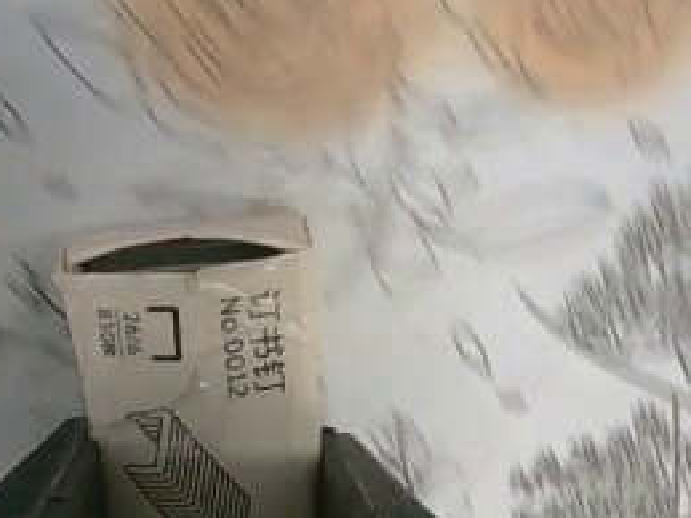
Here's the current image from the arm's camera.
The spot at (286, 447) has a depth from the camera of 13.1 cm.
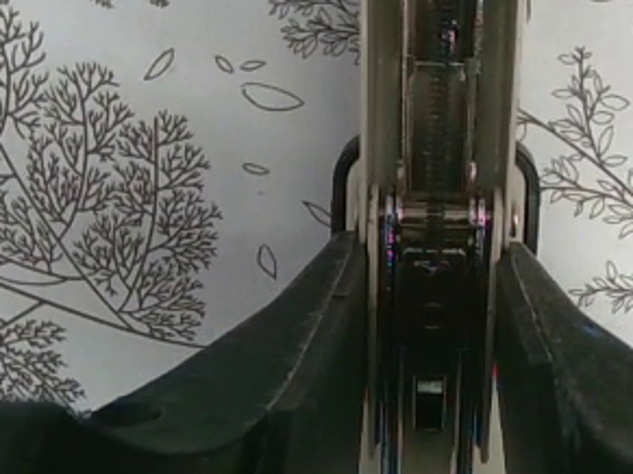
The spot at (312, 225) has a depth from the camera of 16.5 cm.
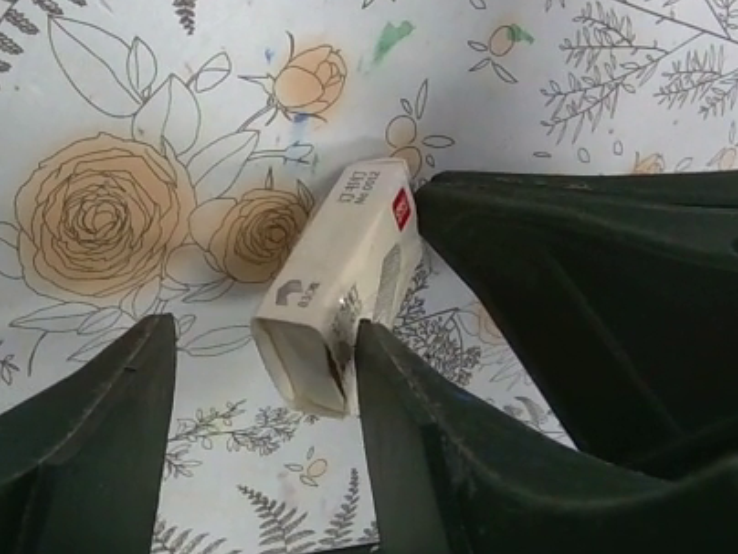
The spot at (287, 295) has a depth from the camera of 14.9 cm.
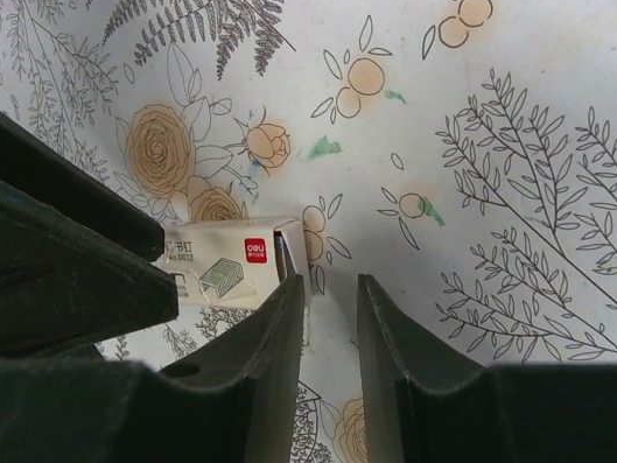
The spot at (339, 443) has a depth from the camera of 17.4 cm.
